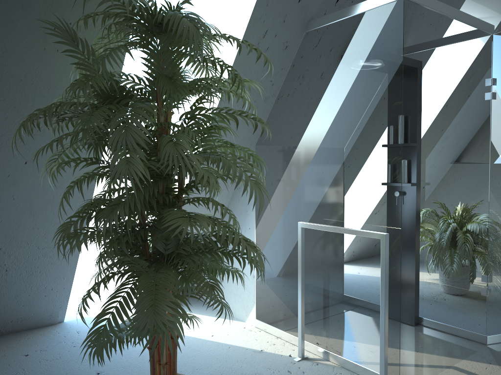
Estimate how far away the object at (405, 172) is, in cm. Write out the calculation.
Edges: (405, 159), (405, 183)
Physical span ≈ 17.8 cm
Span in pixels = 183 - 159 = 24 px
Focal length ≈ 430 px
Distance = focal length · physical span / span in pixels = 430 · 17.8 / 24 = 318.9 cm
